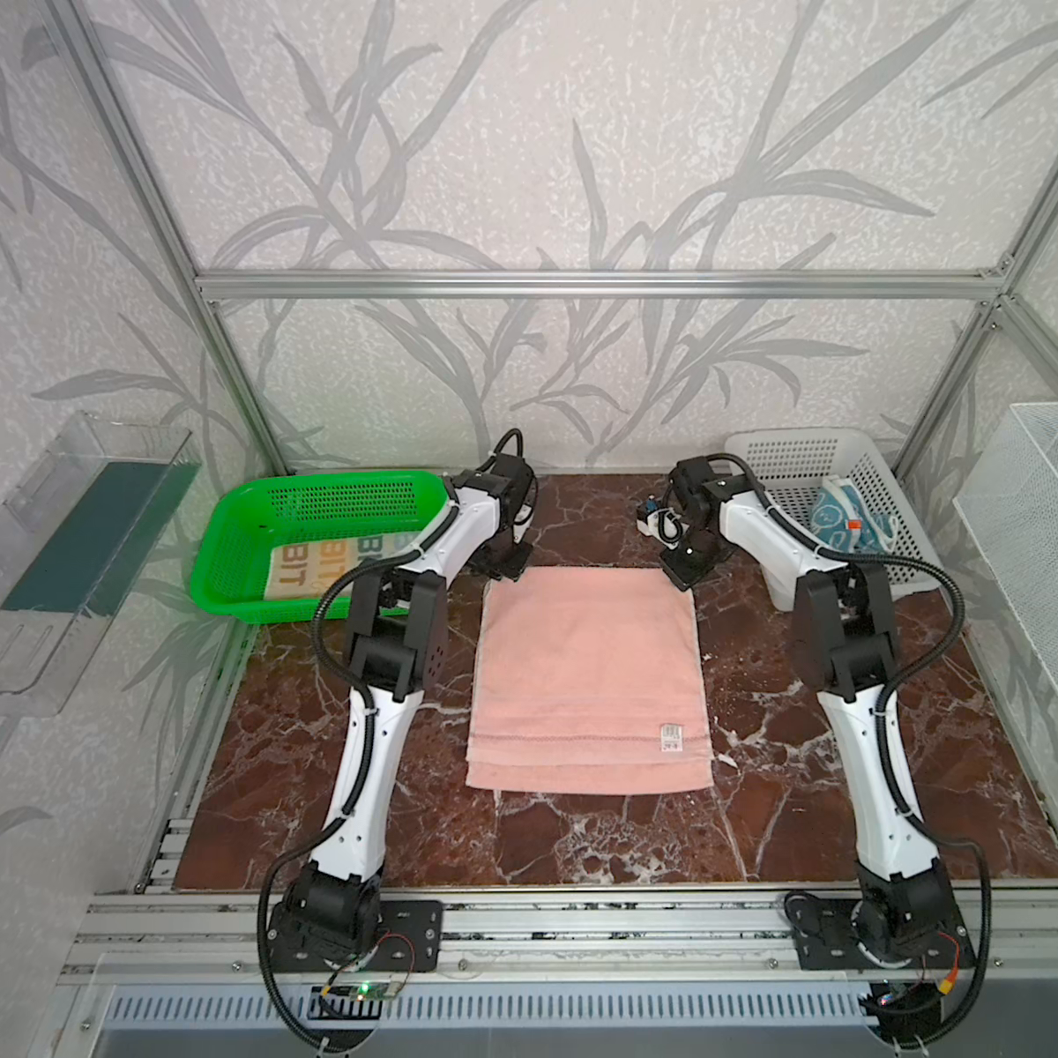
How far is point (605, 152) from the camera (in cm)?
85.2
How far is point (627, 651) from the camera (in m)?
0.988
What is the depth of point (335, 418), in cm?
118.3
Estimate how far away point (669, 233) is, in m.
0.936
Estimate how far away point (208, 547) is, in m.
1.013
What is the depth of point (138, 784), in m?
0.870
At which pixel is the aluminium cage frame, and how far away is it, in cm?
(216, 289), 95.5 cm
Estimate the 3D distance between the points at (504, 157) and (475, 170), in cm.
4.4
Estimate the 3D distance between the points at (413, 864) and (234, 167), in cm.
92.9
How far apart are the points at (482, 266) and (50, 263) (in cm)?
52.2
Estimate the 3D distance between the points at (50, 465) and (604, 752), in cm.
74.6
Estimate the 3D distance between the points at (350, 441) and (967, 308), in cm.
107.2
